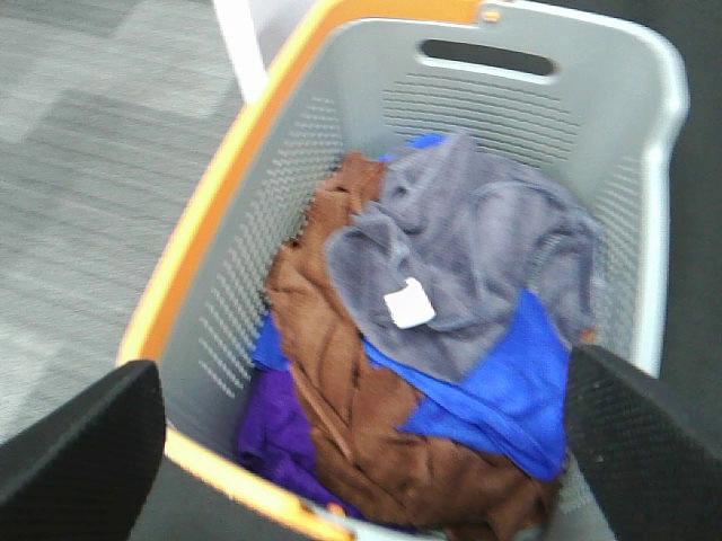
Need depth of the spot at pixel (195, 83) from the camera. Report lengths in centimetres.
185.2 cm
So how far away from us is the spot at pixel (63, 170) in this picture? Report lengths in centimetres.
168.9 cm
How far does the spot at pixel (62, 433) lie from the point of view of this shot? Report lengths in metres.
0.087 m
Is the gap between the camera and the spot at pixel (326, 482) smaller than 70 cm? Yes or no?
Yes
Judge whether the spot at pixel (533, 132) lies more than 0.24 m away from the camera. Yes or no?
Yes
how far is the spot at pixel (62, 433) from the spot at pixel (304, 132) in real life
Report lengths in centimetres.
38.5 cm
